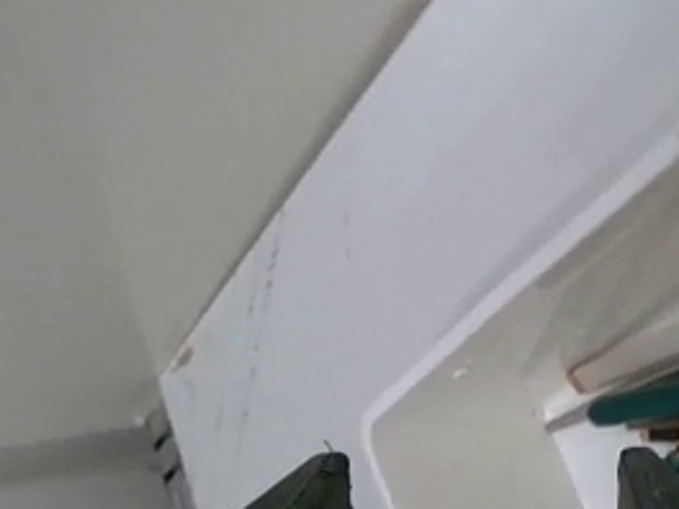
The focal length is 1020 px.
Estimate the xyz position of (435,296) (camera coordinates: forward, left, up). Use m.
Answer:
(0.523, -0.050, -0.022)

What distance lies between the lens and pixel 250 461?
27.57 inches

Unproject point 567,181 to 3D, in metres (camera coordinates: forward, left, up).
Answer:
(0.442, -0.100, 0.032)

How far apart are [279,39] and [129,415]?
44.8 centimetres

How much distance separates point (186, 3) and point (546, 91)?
0.536ft

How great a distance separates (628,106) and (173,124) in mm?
243

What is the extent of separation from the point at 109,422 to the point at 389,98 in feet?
1.462

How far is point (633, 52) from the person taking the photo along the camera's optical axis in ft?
1.336

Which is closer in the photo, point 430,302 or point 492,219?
point 492,219

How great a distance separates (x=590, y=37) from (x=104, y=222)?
304 millimetres

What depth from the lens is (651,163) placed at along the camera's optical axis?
0.946 ft

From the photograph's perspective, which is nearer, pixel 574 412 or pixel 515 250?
pixel 574 412

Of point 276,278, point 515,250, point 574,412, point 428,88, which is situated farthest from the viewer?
point 276,278

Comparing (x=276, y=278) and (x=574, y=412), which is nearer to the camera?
(x=574, y=412)

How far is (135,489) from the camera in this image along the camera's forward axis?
91.5 centimetres

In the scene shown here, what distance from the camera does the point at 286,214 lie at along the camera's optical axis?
2.114 ft

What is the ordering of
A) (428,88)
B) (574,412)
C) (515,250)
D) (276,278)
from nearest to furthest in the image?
(574,412) < (515,250) < (428,88) < (276,278)

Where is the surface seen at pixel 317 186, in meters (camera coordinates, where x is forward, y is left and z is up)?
(0.614, 0.011, 0.039)

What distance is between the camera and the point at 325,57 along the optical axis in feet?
1.779

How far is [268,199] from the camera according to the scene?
648 mm

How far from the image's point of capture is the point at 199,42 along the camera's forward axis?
0.502 metres

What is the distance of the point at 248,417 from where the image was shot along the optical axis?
70.1 cm

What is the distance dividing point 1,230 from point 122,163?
76 millimetres
